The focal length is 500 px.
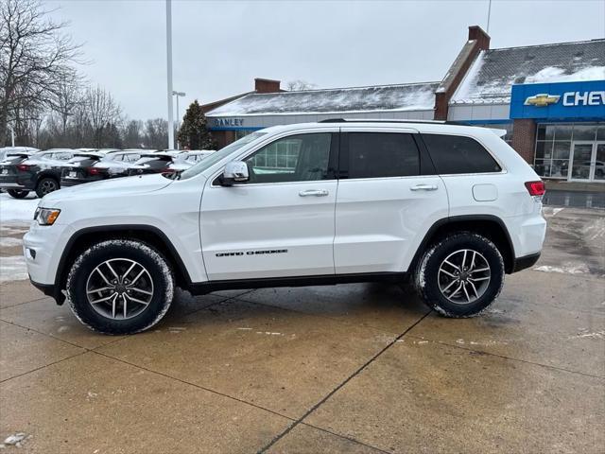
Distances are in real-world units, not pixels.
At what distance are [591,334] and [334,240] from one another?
2.47 m

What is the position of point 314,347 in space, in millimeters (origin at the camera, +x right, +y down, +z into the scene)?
(98, 996, 4129)

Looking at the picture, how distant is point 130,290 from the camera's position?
429 cm

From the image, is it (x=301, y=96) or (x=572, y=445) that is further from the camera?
(x=301, y=96)

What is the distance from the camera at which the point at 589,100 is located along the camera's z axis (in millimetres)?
23562

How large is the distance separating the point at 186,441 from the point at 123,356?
1367 mm

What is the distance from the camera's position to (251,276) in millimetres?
4406

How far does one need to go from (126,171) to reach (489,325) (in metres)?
12.5

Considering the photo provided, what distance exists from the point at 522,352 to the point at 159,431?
9.49ft

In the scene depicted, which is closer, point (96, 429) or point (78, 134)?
point (96, 429)

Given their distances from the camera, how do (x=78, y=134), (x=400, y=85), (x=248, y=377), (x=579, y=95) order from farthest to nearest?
1. (x=78, y=134)
2. (x=400, y=85)
3. (x=579, y=95)
4. (x=248, y=377)

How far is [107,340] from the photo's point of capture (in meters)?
4.25

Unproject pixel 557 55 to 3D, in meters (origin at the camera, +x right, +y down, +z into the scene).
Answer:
(14.35, -9.67, 28.16)

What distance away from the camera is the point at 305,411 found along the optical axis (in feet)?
10.3

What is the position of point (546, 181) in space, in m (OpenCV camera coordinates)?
(12.96, -2.43, 26.50)

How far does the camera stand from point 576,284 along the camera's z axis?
6312mm

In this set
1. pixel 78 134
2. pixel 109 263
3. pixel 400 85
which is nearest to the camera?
pixel 109 263

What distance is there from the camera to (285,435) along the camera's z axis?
2887 mm

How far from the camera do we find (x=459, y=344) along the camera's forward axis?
4.23m

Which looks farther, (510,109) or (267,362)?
(510,109)

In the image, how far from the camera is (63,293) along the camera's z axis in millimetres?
4473

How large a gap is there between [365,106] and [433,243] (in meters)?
27.5

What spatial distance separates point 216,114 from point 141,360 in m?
35.2
